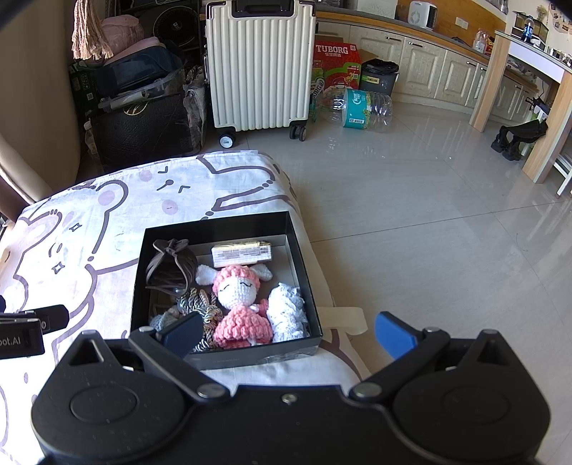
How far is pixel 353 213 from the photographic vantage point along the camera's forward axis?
714mm

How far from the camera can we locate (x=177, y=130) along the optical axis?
0.76 meters

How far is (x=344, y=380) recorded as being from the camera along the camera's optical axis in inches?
11.09

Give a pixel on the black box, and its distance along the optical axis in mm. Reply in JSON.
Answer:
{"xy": [298, 258], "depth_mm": 317}

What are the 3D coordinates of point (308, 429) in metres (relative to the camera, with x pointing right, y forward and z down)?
(0.003, 0.045, 0.036)

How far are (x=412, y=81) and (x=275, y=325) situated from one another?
169.3 cm

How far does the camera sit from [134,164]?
768 mm

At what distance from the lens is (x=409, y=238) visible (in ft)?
2.19

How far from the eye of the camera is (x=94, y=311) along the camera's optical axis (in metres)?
0.30

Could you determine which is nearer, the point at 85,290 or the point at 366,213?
the point at 85,290

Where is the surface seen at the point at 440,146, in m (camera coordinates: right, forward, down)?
(0.709, 1.058, -0.487)

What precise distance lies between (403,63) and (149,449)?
5.756 ft

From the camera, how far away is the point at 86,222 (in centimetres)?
41.8

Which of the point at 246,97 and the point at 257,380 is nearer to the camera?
the point at 257,380

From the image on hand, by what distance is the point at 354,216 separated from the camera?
2.315ft

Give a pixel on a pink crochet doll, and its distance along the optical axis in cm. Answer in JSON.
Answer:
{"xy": [239, 304], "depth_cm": 29.6}

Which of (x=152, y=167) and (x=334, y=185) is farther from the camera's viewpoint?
(x=334, y=185)

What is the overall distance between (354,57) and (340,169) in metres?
0.64

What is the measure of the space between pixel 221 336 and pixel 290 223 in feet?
0.55
